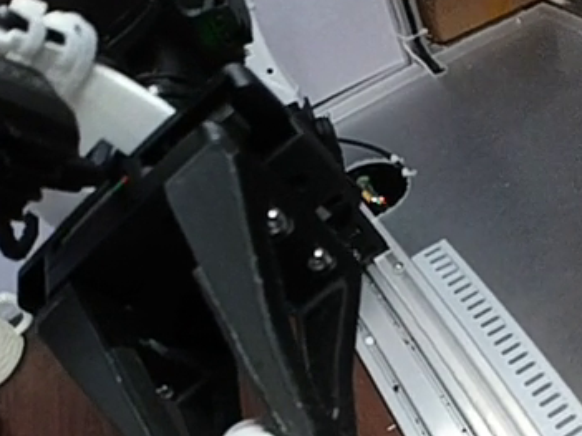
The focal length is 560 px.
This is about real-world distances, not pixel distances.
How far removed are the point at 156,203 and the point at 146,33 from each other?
9.0cm

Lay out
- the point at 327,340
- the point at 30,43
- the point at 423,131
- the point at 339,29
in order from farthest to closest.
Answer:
the point at 339,29
the point at 423,131
the point at 327,340
the point at 30,43

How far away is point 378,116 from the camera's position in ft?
2.361

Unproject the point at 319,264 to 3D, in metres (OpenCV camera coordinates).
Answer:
(0.007, 0.012, 0.148)

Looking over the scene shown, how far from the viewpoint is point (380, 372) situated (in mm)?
456

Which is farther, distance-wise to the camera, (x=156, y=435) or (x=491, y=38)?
(x=491, y=38)

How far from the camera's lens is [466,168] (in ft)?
1.938

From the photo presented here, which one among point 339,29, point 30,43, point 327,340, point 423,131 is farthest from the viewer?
point 339,29

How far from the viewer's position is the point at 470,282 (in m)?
0.484

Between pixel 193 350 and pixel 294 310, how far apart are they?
37 millimetres

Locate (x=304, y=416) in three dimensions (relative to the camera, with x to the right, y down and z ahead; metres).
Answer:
(0.003, 0.039, 0.105)

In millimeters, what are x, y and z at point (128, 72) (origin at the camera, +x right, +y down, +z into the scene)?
(-59, -55, 196)

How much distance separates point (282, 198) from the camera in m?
0.140

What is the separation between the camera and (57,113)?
0.355ft

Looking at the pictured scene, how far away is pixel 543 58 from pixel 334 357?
68.8cm

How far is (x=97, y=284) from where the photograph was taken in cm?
14.5

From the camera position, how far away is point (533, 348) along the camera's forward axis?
0.413 meters

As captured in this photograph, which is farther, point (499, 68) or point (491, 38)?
point (491, 38)

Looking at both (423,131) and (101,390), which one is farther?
(423,131)

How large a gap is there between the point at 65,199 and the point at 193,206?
5.0 centimetres

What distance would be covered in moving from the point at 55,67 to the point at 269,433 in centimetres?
9.7

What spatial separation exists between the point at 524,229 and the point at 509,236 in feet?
0.056

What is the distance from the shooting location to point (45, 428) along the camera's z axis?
0.548 meters
